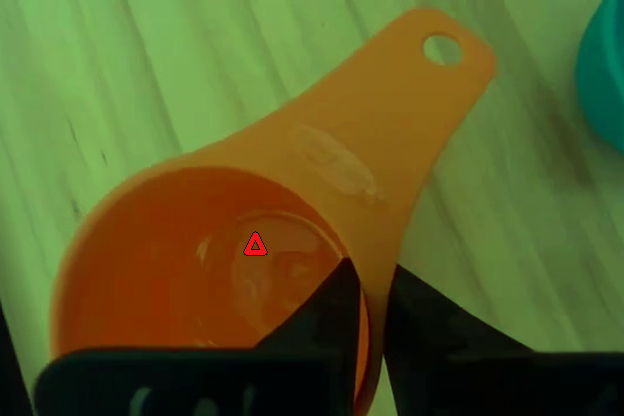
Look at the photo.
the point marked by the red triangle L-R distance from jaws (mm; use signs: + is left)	+39
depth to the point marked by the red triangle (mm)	129
